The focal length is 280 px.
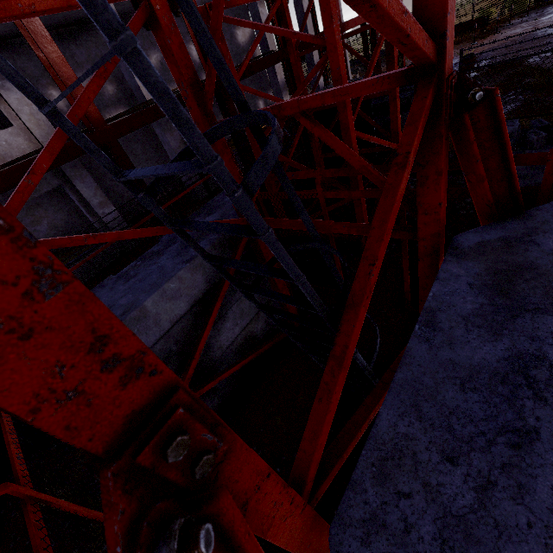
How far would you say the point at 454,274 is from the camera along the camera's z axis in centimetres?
202

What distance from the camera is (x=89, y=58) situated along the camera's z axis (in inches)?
480

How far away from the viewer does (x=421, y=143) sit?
196 centimetres

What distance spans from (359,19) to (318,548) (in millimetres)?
18708

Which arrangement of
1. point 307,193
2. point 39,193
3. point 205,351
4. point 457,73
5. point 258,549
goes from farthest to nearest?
point 39,193
point 307,193
point 205,351
point 457,73
point 258,549

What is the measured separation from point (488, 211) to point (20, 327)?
2.96 metres

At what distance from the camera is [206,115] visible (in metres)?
3.03

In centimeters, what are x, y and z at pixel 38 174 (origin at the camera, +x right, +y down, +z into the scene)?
(-183, -79, 212)

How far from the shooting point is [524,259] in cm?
192

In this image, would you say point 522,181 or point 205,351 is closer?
point 205,351

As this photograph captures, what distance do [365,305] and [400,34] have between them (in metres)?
1.26

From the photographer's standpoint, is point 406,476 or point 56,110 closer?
point 56,110

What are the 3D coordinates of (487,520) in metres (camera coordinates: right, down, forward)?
(0.82, 0.95, 1.08)

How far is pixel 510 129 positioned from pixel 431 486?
6728 millimetres

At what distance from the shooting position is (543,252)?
1908 millimetres

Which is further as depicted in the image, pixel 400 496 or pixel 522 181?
pixel 522 181

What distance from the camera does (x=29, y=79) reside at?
10906 millimetres

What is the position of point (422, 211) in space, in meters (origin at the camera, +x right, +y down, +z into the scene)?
(1.21, -0.54, 2.29)

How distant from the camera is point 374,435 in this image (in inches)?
55.9

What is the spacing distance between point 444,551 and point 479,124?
2387 millimetres

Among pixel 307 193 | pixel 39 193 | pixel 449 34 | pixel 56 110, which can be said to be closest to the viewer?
pixel 56 110

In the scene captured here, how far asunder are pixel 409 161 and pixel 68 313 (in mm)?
1731

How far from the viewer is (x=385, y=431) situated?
4.65 feet
